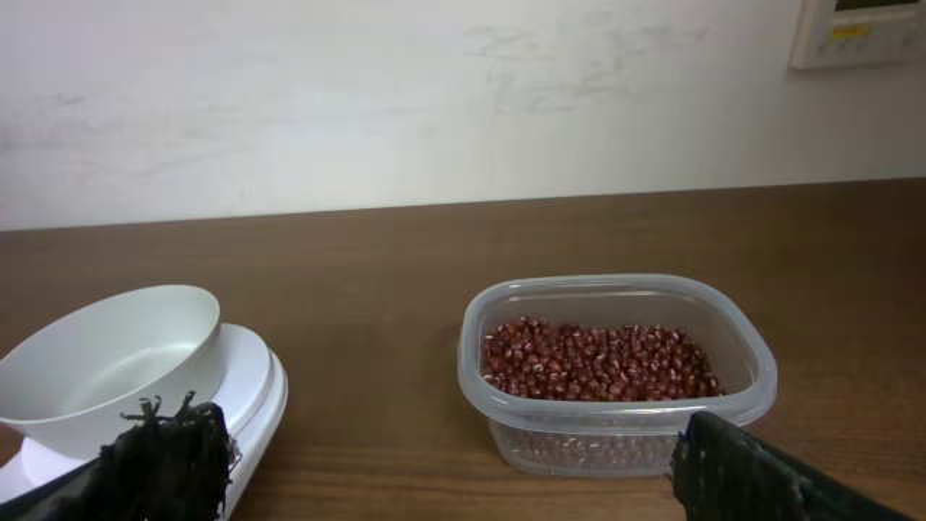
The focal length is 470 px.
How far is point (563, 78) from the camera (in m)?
0.544
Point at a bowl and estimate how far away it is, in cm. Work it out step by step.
Pixel: (565, 439)
Edges: (459, 376), (776, 376)
Size in the image = 776 - 459 = 317 px
Real size ≈ 15.6 cm
Depth = focal length * real size / size in the image = 470 * 15.6 / 317 = 23.1 cm
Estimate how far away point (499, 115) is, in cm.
56.8
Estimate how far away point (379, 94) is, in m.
0.565
